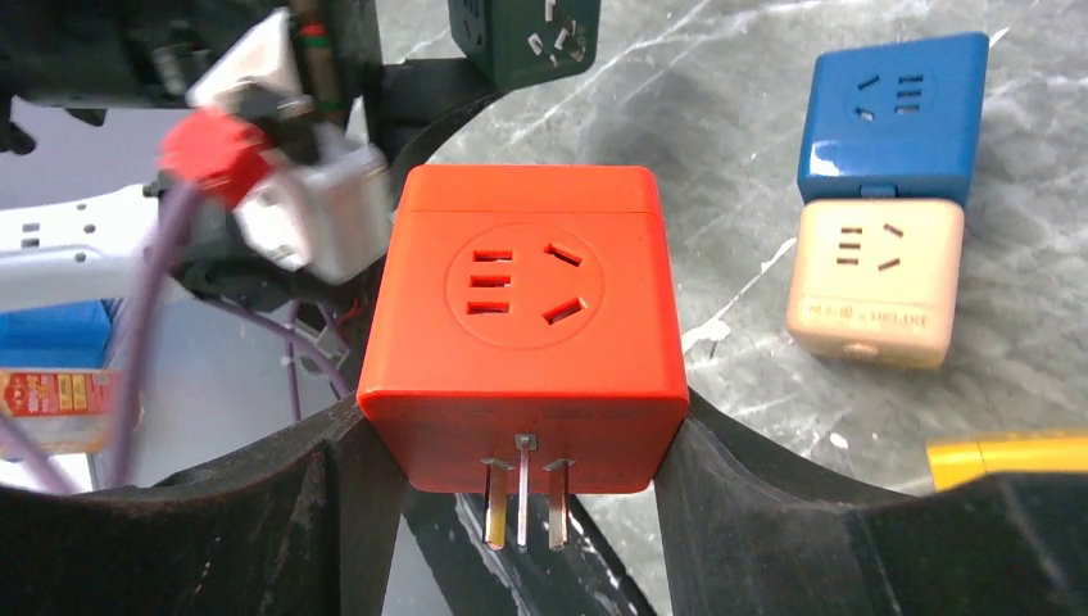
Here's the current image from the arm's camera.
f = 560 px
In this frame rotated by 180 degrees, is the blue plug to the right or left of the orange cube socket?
left
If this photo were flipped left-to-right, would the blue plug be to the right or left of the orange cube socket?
left
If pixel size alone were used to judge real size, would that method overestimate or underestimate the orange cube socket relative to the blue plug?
overestimate
